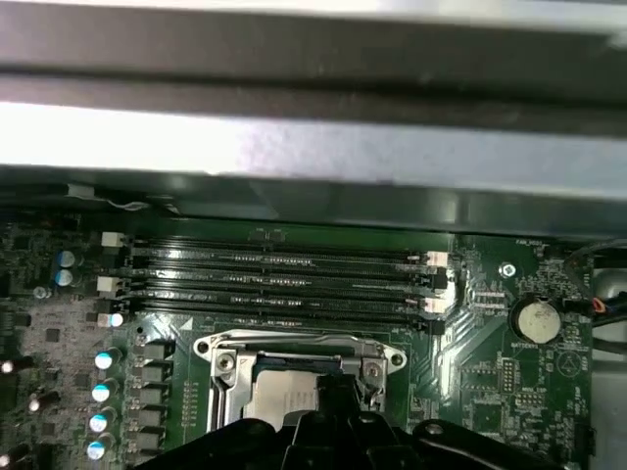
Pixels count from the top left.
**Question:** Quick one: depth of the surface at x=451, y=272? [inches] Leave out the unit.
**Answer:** 7.5

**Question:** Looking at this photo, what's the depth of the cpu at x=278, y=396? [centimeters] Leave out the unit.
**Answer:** 17.9

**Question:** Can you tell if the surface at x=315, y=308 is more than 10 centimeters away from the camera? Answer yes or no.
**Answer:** yes

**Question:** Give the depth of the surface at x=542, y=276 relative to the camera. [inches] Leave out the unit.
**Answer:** 7.5

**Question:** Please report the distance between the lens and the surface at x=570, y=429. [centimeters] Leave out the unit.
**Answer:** 18.6

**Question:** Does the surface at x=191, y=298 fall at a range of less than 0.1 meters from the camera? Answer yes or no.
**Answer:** no

